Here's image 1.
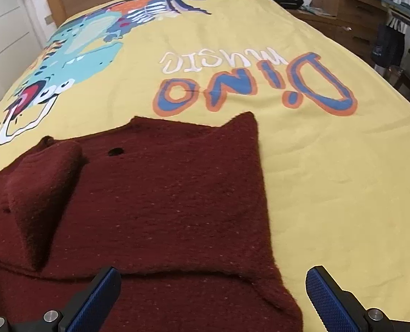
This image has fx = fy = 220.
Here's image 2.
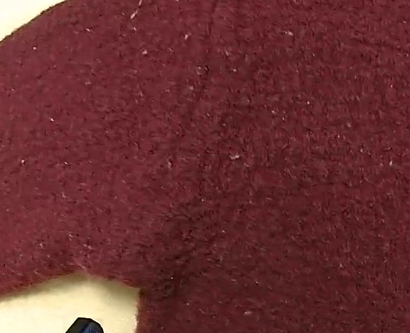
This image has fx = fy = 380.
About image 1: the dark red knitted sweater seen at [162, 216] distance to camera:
21.4 cm
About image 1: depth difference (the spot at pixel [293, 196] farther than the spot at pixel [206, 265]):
4.3 cm
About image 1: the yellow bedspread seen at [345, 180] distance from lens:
22.5 cm
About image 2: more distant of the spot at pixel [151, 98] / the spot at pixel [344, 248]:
the spot at pixel [151, 98]
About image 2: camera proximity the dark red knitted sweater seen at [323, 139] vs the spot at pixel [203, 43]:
the dark red knitted sweater seen at [323, 139]
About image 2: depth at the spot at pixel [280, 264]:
13.8 cm
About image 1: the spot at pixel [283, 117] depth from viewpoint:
29.2 cm
